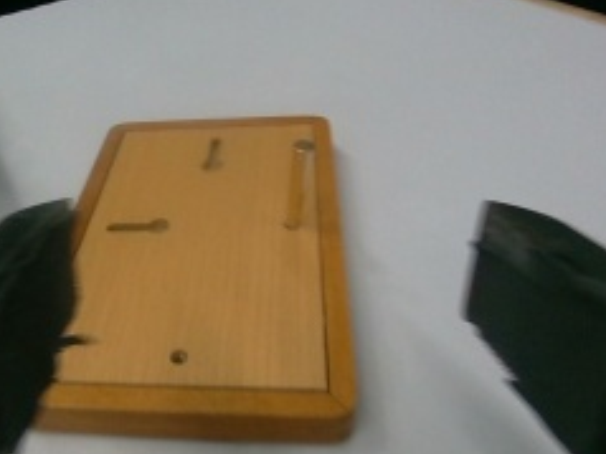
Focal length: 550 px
Input: distance camera the board seen at (x=214, y=275)
[A] 215 millimetres [B] 419 millimetres
Output: A
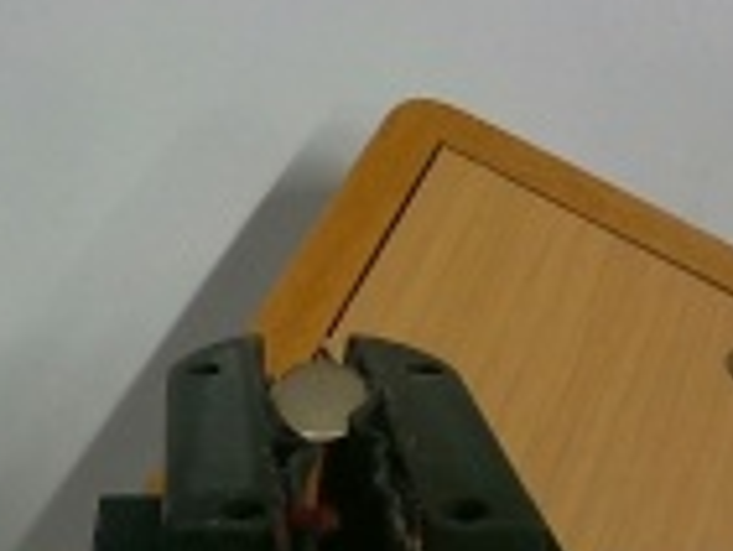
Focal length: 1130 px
Input: distance camera the board seen at (x=704, y=532)
[A] 137 millimetres [B] 83 millimetres
Output: A
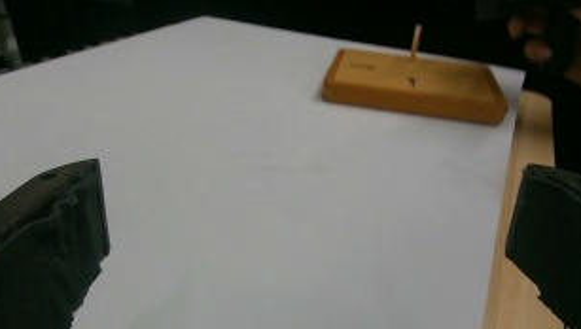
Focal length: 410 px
Input: distance camera point (x=216, y=324)
[A] 191 millimetres [B] 111 millimetres
Output: A
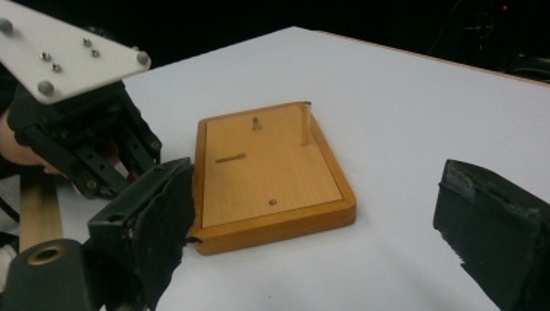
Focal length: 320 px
Input: distance camera the upright peg seen at (x=306, y=122)
[A] 158 millimetres [B] 551 millimetres [C] 85 millimetres [D] 295 millimetres
Output: D
